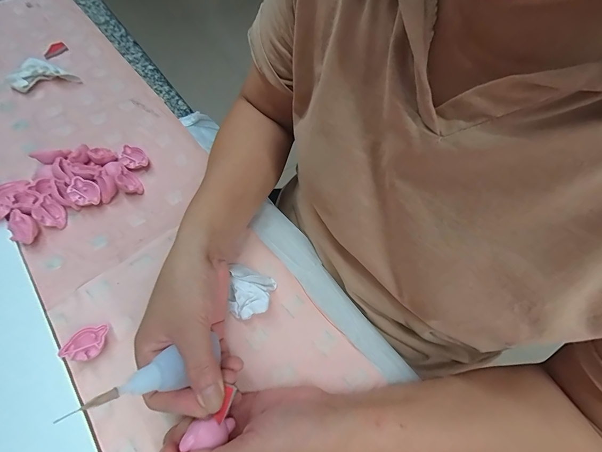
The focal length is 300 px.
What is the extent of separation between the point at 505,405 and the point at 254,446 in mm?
186

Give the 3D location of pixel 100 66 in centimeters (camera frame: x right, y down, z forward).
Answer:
(-30.2, -24.0, 45.1)

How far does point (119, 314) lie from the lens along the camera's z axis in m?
0.285

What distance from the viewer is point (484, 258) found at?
183mm

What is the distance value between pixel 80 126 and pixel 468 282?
47.0 cm

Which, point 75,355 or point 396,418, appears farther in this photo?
point 75,355

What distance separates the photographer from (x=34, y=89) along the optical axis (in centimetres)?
41.6

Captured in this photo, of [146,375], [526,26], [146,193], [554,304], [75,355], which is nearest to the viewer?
[526,26]

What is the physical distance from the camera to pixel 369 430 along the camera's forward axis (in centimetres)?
21.6

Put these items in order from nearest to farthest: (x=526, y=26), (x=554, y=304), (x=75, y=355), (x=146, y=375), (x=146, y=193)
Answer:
(x=526, y=26)
(x=554, y=304)
(x=146, y=375)
(x=75, y=355)
(x=146, y=193)

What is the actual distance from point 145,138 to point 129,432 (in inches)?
12.71

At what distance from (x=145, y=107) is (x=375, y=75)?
34.7cm

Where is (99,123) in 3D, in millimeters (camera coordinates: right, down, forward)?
(-266, -135, 395)

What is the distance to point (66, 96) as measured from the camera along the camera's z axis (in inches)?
16.35

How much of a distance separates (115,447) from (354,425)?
0.631ft

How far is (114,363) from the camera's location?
269 mm

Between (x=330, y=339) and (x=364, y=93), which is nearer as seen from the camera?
(x=364, y=93)

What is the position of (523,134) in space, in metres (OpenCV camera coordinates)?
(0.108, -0.045, 0.146)

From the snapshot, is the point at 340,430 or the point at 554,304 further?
the point at 340,430

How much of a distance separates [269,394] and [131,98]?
0.419 m

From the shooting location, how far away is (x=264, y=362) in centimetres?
27.7

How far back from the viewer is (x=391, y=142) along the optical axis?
0.671ft

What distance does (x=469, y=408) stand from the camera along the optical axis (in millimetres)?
227
